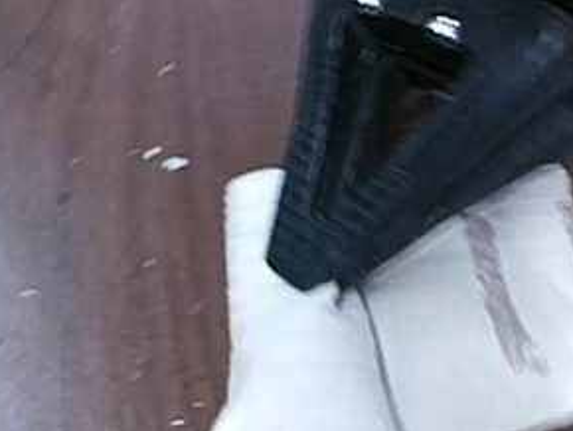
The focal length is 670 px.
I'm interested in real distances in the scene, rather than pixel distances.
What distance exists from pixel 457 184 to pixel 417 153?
0.52 inches

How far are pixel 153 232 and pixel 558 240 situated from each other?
11.5 cm

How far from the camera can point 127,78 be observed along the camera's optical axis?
19.1 cm

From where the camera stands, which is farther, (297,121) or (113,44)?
(113,44)

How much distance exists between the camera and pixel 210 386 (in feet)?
0.508

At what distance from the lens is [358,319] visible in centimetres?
14.9

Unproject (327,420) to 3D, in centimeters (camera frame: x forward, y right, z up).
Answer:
(13.0, 0.7, -4.1)

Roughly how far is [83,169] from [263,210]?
2.03 inches

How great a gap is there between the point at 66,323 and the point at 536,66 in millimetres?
120

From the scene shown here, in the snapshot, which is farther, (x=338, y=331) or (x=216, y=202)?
(x=216, y=202)

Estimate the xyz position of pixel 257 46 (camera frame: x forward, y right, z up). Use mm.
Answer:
(204, -10, 52)

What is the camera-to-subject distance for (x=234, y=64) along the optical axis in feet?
0.654

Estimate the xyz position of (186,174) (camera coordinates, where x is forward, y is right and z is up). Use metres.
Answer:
(0.180, -0.027, 0.011)

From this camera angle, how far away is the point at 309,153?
149mm

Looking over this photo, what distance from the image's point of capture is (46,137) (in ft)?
0.583

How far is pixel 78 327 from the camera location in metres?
0.156

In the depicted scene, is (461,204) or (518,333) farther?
(518,333)

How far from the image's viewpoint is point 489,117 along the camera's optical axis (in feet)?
0.407

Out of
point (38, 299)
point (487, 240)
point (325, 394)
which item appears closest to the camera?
point (325, 394)

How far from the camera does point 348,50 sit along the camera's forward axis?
0.149 metres

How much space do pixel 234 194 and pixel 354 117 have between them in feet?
0.130

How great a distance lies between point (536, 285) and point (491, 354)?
0.026m

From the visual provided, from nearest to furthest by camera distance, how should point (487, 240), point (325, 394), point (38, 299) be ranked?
point (325, 394), point (38, 299), point (487, 240)
